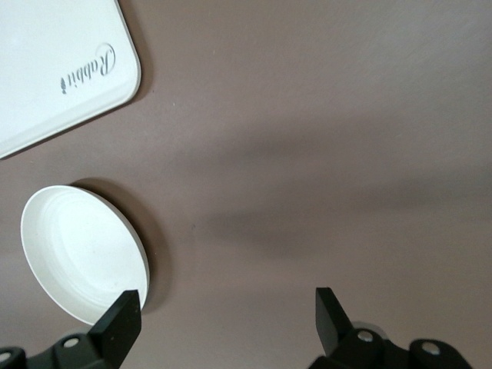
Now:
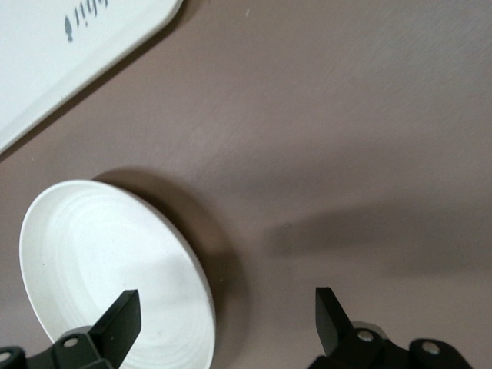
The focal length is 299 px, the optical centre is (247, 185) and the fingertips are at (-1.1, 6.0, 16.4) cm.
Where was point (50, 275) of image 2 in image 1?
[41, 242]
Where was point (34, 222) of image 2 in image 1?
[32, 208]
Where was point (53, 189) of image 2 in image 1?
[44, 190]
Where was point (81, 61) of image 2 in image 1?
[71, 107]
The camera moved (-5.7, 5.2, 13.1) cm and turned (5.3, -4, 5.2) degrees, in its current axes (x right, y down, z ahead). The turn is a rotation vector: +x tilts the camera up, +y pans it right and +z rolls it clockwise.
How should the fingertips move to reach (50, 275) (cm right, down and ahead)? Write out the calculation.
Same point in image 1: (41, 242)
Lens distortion: small, but the point shifts too little to triangulate reliably
Estimated depth ≈ 27.9 cm
Right of the camera ≈ -18.7 cm
Down from the camera ≈ 8.5 cm
From the fingertips = (right, down, depth) − fingertips = (-18.7, 8.5, 27.9) − (-1.1, 6.0, 16.4) = (-17.6, 2.5, 11.5) cm
Would closing now pinch that exact spot? no
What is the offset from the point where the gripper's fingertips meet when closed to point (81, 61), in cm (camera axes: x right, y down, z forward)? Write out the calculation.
Same point in image 1: (71, 107)
Lens distortion: small
Corrected for the turn = (71, 107) rotated by (-5.3, 4, -5.2) degrees = (96, 153)
Parallax in y = 153 − 61 = 92 px
Pixels from centre = 153 − 185 = -32 px
Depth = (focal length × move down − pixels from centre × move ahead) ÷ parallax = (299 × 5.2 − (-32) × 13.1) ÷ 92 = (1554.8 − (-419.2)) ÷ 92 = 1974 ÷ 92 = 21.5 cm
Right of the camera ≈ -12.2 cm
Down from the camera ≈ -9.1 cm
From the fingertips = (right, down, depth) − fingertips = (-12.2, -9.1, 21.5) − (-1.1, 6.0, 16.4) = (-11.1, -15.1, 5.1) cm
Would closing now pinch that exact spot? no
